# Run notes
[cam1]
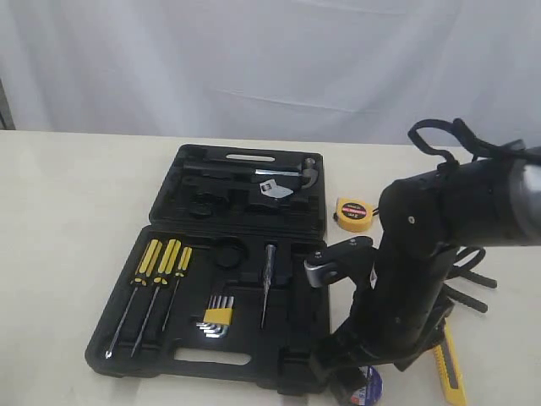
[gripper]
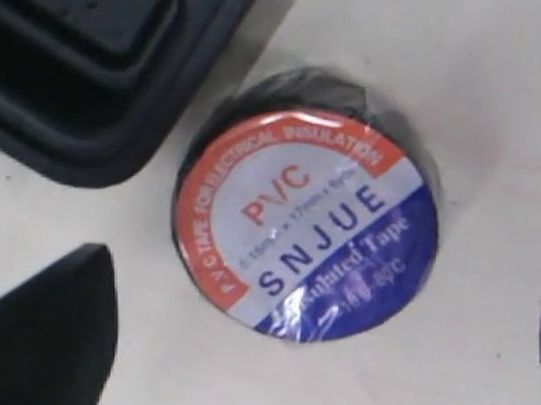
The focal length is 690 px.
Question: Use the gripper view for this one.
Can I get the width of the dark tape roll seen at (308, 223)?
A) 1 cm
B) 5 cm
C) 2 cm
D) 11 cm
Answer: B

